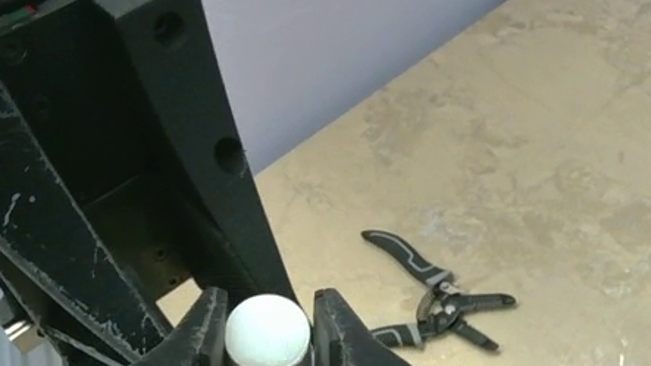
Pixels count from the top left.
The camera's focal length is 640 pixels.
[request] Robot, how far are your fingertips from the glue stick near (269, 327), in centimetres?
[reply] 1.3 centimetres from the fingertips.
